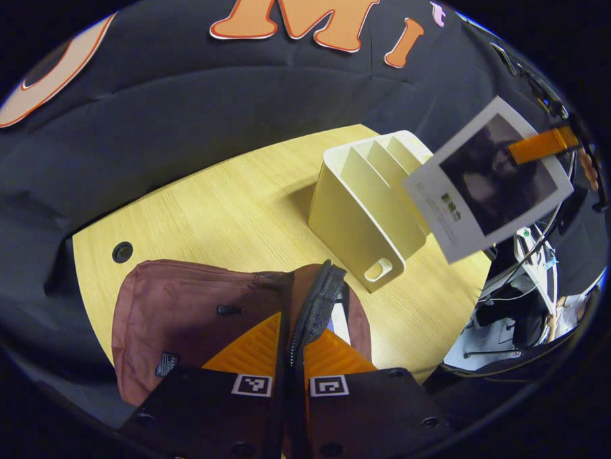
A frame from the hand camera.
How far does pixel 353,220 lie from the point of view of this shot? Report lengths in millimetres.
343 millimetres
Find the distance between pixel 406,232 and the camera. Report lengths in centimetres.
36.1 centimetres
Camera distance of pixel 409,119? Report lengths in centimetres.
91.5 centimetres
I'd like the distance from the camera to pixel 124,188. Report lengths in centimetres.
34.8 centimetres
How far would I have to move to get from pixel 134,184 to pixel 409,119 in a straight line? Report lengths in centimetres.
122.0 centimetres
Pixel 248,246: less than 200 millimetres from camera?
No
